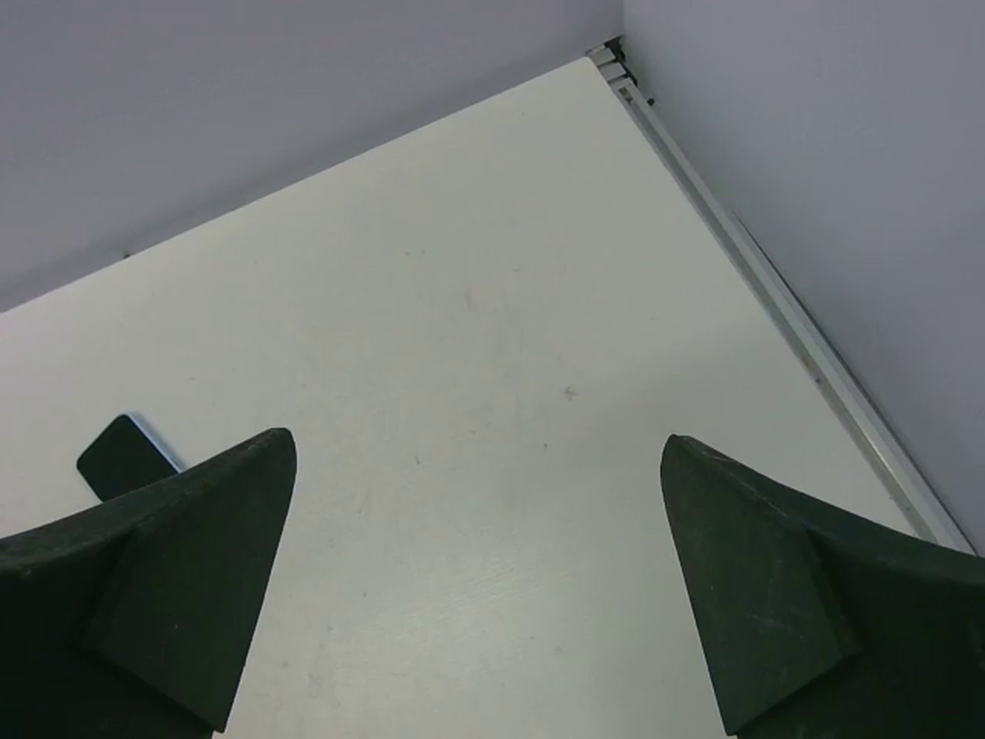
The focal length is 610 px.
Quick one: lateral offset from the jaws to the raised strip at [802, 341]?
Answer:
right 267 mm
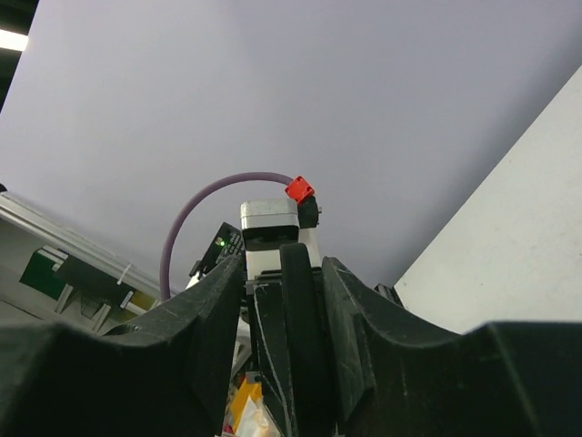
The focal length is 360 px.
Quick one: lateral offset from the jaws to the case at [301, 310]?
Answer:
right 7 mm
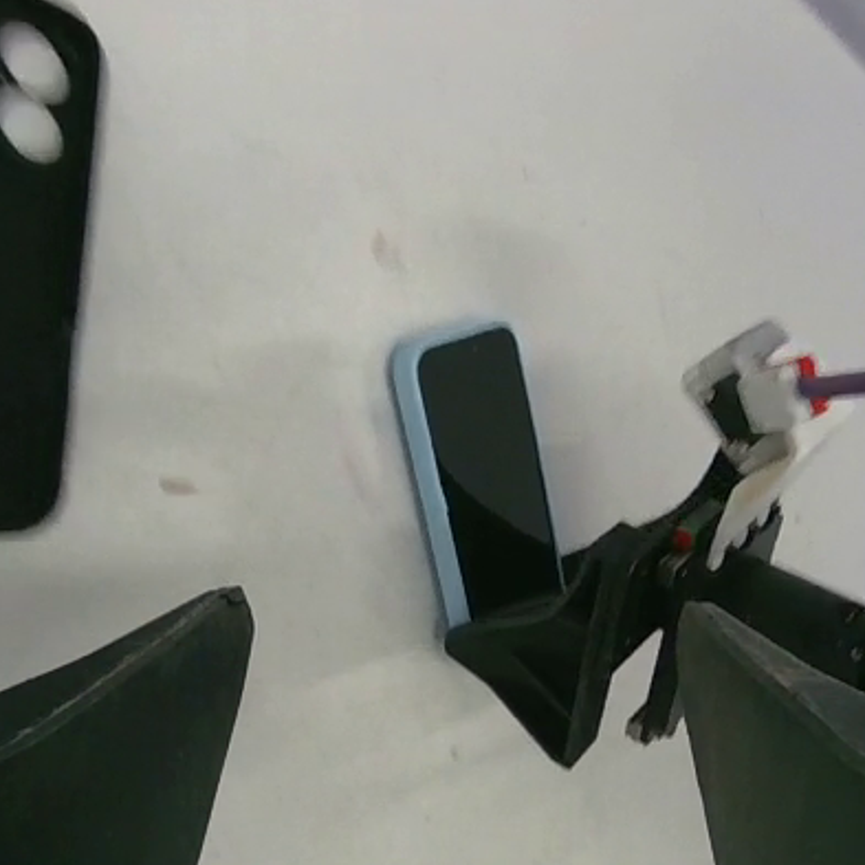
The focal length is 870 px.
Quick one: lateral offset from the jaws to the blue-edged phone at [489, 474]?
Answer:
right 3 mm
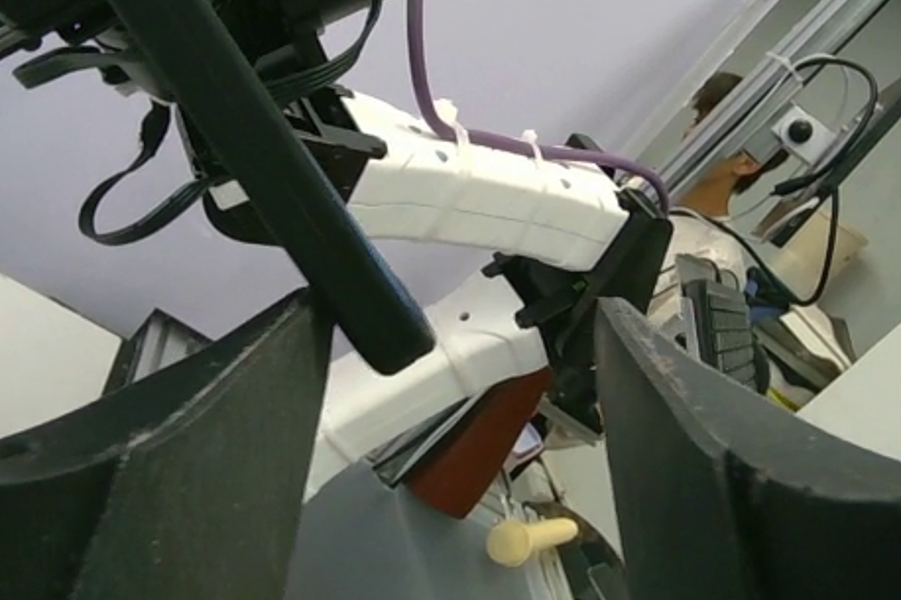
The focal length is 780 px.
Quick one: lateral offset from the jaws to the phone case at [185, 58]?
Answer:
left 41 mm
